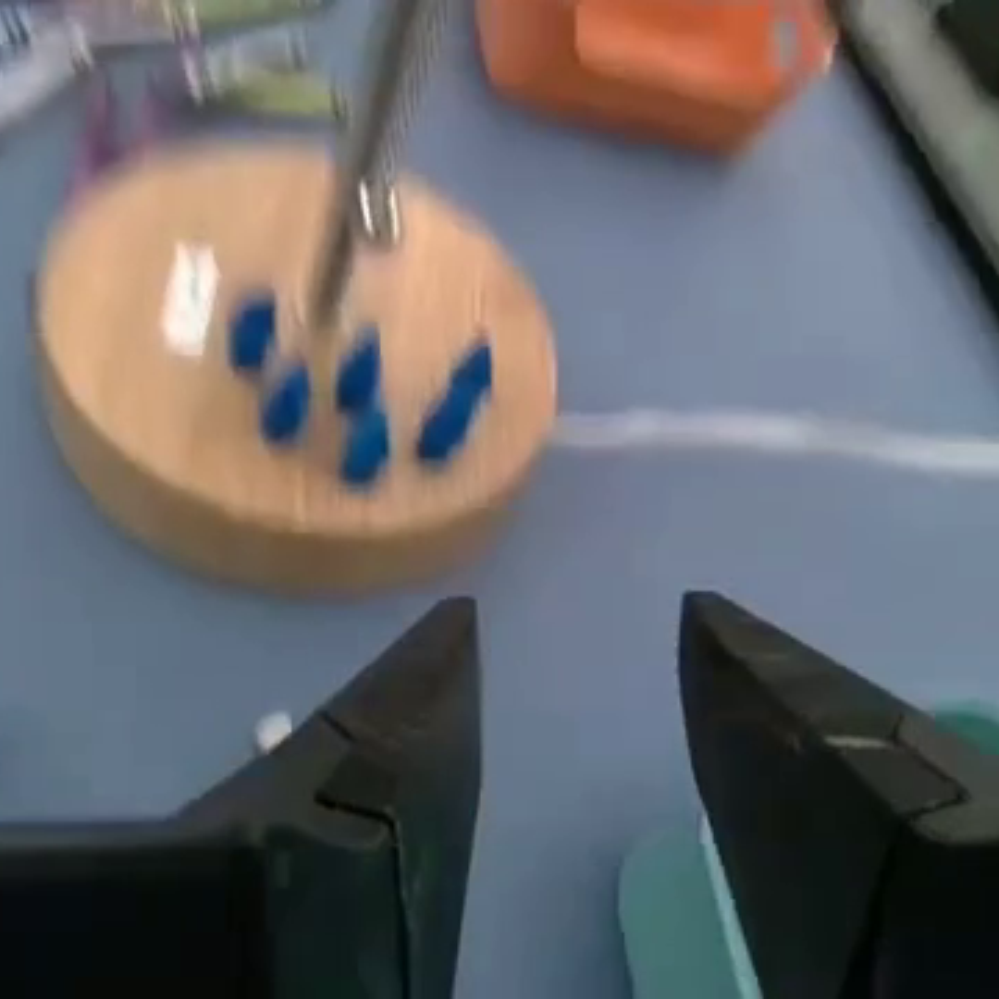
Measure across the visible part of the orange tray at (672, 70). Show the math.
Actual size: about 14.2 cm
Opposite edges: (489, 76), (817, 76)
Size in the image = 817 - 489 = 328 px
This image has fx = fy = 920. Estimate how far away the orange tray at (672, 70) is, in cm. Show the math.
Depth = focal length * actual size / size in the image = 920 * 14.2 / 328 = 39.8 cm
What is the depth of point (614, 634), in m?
0.26
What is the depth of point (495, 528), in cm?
26.6
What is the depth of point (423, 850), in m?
0.07
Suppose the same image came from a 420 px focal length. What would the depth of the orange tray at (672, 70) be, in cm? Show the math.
Depth = focal length * actual size / size in the image = 420 * 14.2 / 328 = 18.2 cm
